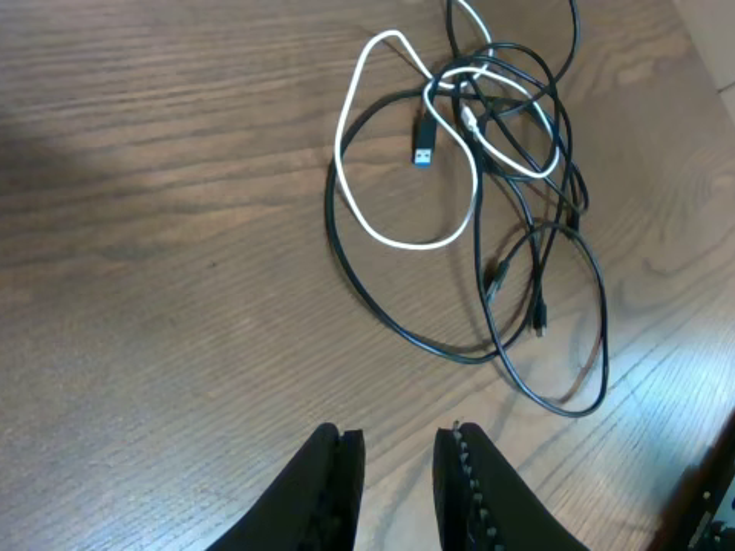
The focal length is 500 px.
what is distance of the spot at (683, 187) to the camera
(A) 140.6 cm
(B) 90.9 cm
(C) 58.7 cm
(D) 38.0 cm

(C) 58.7 cm

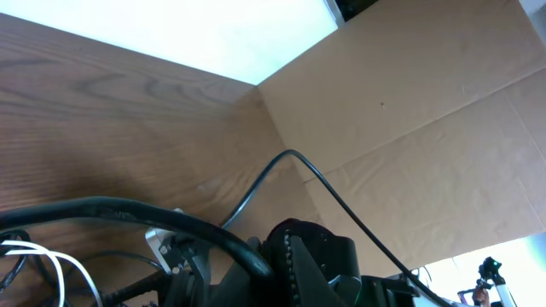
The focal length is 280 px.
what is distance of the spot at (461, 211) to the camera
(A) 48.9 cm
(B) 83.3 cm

(B) 83.3 cm

